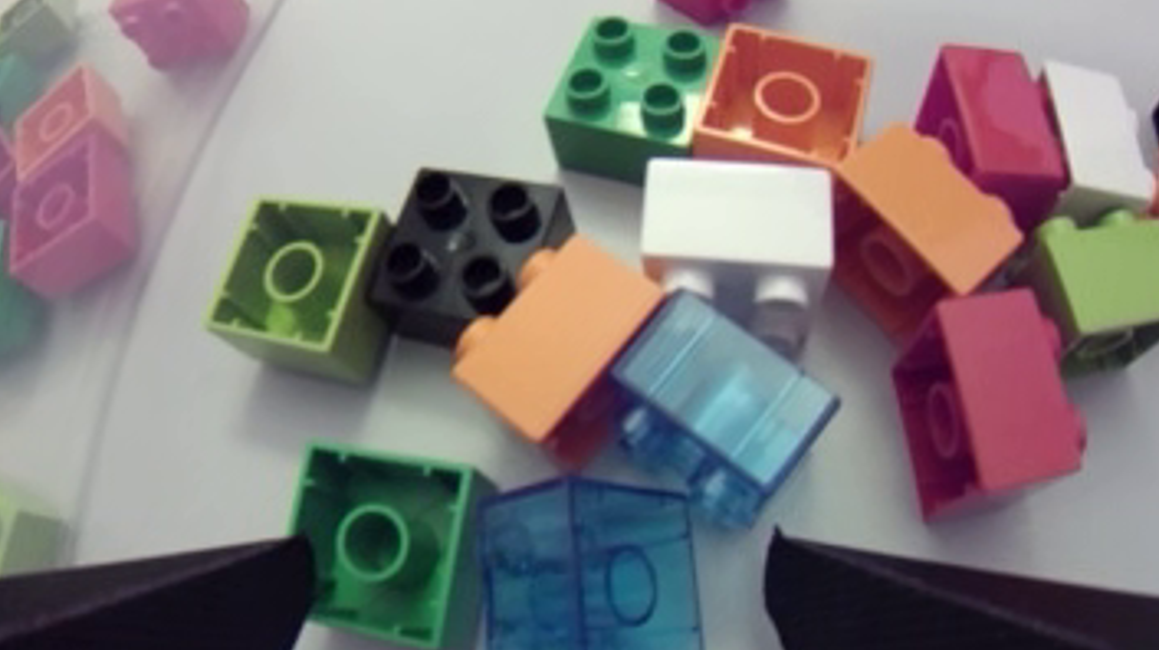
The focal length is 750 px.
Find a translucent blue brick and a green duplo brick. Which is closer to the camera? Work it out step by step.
Translucent blue brick: at (586, 543), depth: about 10.7 cm
Green duplo brick: at (628, 90), depth: about 14.7 cm
Depths: 10.7 < 14.7
Closer to the camera: translucent blue brick
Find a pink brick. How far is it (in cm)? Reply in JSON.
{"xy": [178, 8], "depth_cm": 16.3}
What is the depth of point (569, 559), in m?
0.106
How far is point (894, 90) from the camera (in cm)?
15.7
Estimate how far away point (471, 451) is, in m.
0.146
